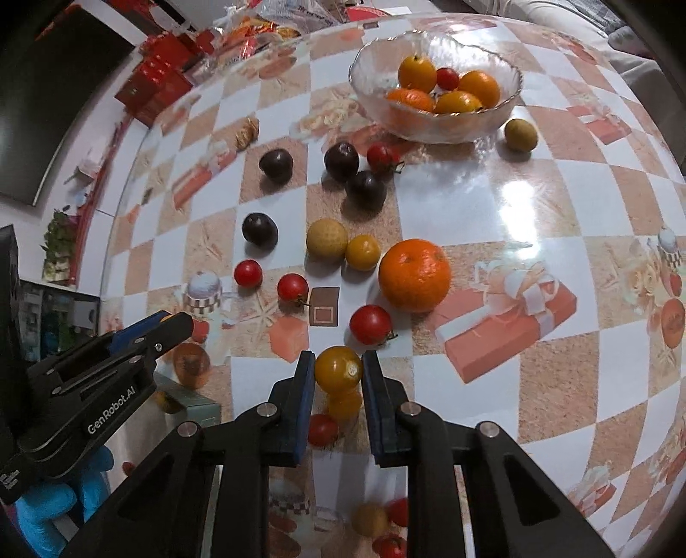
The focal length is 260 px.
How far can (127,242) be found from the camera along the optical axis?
27.7 centimetres

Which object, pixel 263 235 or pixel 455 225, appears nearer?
pixel 455 225

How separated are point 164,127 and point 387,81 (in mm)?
377

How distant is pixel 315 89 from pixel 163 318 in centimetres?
25.6

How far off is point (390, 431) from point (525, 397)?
11.2 cm

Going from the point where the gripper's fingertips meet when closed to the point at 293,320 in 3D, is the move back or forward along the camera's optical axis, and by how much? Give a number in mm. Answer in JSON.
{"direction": "forward", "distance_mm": 46}

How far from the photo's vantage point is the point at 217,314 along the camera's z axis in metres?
0.199

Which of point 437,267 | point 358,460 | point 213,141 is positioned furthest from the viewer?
point 213,141

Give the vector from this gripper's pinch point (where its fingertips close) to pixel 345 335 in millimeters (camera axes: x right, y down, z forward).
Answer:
(4, -10, 33)

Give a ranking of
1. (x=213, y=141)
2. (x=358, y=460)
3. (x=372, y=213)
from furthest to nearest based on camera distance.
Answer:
(x=213, y=141), (x=372, y=213), (x=358, y=460)

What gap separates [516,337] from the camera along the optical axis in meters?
0.128

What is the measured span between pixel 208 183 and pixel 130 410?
0.751 ft

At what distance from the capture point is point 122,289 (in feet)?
0.862

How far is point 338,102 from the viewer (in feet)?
0.654

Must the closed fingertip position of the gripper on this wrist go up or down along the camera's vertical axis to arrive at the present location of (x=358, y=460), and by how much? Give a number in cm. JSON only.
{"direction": "down", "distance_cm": 7.1}

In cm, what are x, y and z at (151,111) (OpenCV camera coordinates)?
(-146.6, -143.6, 131.3)

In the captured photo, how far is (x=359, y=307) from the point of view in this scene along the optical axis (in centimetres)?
14.7

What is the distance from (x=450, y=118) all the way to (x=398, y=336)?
0.132m

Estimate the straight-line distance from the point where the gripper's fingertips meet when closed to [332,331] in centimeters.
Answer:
3.8

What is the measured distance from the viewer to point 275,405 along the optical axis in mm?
76

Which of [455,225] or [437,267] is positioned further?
[455,225]

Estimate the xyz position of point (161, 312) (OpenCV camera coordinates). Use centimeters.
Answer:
(-13.6, 1.5, 17.3)

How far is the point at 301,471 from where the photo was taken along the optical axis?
15.3cm

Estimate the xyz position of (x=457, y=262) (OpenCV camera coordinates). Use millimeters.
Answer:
(73, -18, 147)

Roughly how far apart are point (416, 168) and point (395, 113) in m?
0.046

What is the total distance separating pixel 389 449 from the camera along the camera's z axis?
0.061 metres

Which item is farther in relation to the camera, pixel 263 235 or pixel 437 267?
pixel 263 235
